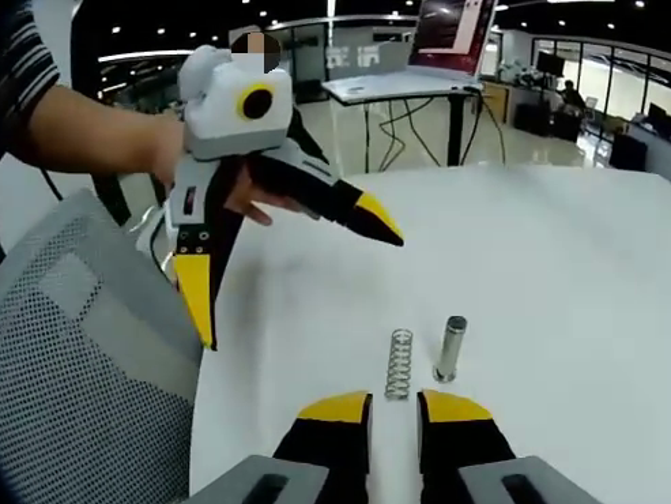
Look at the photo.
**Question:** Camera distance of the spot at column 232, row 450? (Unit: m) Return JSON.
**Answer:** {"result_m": 0.148}

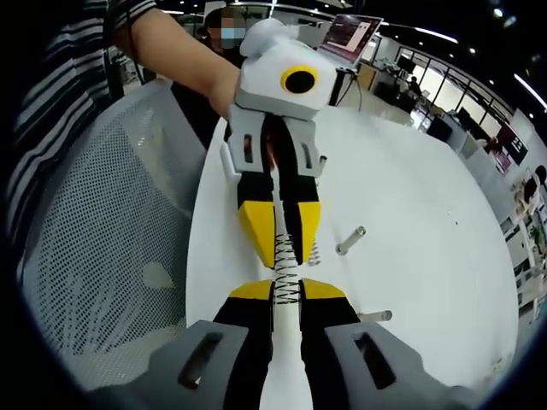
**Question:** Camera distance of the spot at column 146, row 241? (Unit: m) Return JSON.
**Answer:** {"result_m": 0.172}

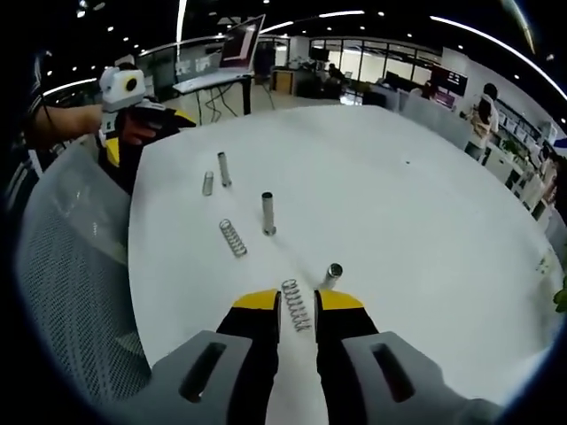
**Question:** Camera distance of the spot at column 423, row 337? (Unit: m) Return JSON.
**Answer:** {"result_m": 0.126}

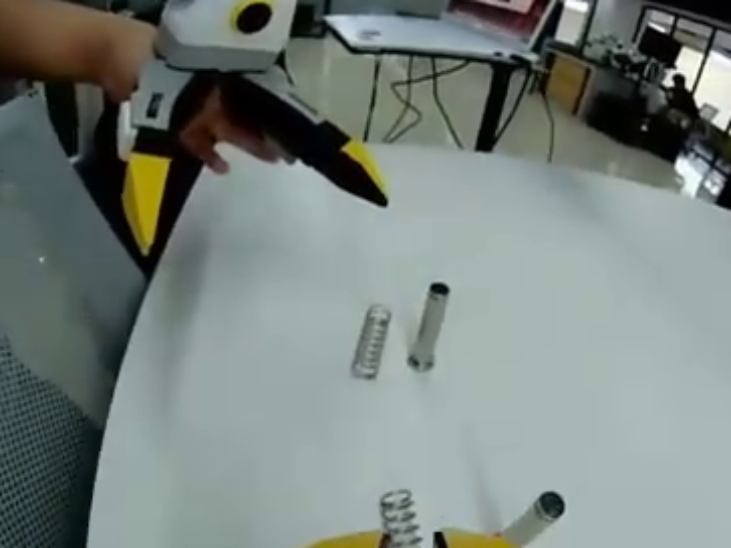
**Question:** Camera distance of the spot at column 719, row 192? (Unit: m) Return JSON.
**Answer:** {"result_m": 3.218}

